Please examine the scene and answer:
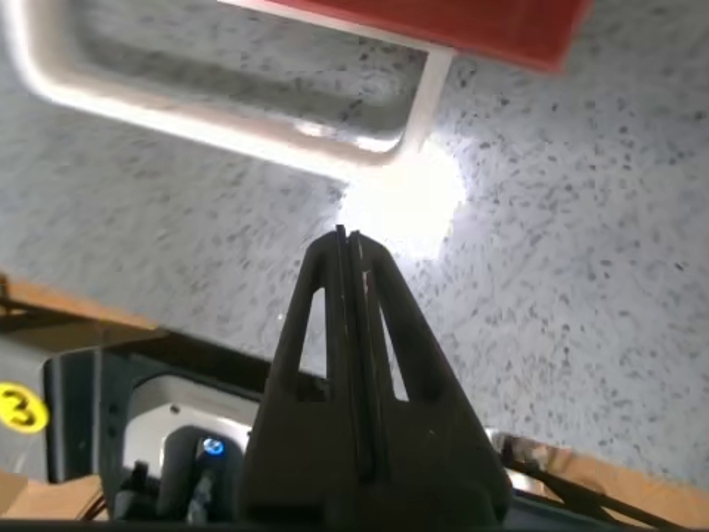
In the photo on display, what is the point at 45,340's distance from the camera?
0.337 meters

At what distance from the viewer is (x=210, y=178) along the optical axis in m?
0.212

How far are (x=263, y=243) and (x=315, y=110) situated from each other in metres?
0.067

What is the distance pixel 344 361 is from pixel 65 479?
0.431 meters

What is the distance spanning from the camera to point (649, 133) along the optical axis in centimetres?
18.2

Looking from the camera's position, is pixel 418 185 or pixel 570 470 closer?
pixel 418 185

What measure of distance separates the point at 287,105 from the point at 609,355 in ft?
0.598

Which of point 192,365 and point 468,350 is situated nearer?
point 468,350

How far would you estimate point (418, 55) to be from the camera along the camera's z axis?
178 millimetres

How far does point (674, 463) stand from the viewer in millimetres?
257

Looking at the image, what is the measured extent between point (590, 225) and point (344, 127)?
4.17 inches

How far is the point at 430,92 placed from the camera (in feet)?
0.509

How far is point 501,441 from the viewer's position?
26.6 centimetres

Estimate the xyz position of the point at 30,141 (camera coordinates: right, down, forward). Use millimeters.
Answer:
(-155, -60, 215)

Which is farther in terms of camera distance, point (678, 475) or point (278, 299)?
point (678, 475)

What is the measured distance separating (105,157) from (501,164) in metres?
0.175

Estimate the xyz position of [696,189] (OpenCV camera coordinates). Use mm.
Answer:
(126, -28, 190)

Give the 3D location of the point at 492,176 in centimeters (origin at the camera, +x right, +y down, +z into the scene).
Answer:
(5.4, -3.5, 19.7)

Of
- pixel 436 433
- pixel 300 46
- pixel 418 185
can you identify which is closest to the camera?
pixel 436 433

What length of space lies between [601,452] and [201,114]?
0.838 feet

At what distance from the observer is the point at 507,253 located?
8.35 inches

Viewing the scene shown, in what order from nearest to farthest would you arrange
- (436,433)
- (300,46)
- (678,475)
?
(436,433), (300,46), (678,475)

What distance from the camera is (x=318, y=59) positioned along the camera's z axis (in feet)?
0.598
